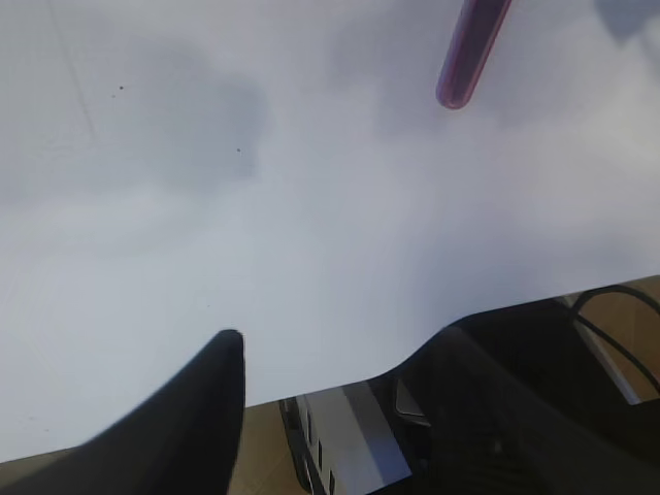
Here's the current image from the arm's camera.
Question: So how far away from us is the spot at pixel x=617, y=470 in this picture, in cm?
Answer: 6.6

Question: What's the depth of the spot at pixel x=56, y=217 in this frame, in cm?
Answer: 21.7

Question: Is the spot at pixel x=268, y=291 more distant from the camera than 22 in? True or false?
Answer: False.

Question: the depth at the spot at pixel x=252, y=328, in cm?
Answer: 24.7

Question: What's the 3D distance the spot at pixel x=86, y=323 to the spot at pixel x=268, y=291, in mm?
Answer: 83

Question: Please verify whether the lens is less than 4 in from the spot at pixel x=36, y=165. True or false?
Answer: False.

